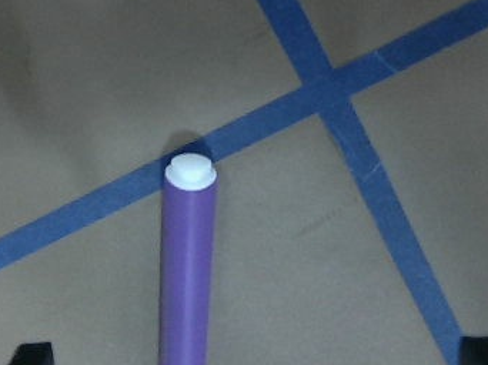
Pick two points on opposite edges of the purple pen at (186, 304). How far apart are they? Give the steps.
Actual size ≈ 1.5 cm
Edges: (161, 304), (208, 305)
Size in pixels = √((208 − 161)² + (305 − 304)²) = 47 px
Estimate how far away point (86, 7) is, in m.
0.18
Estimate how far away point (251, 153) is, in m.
0.20
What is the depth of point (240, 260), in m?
0.22
